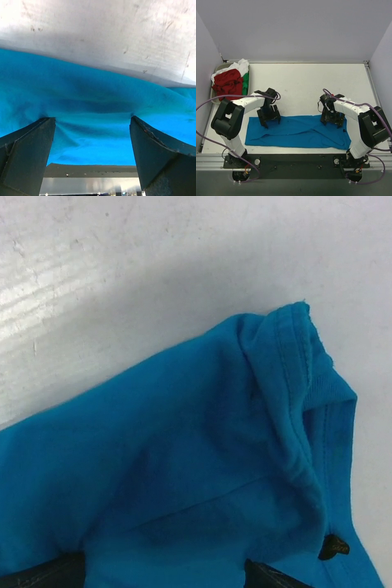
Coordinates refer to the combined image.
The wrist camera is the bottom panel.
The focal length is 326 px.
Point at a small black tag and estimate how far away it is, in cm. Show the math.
Location: (333, 547)
Edges: (334, 534), (334, 556)
Size in the image = 556 - 534 = 22 px
True size ≈ 1.0 cm
Distance = focal length · true size / size in the image = 326 · 1.0 / 22 = 14.8 cm
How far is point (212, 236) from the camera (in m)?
0.11
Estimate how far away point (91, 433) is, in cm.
12.1
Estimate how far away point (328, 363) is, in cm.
12.9
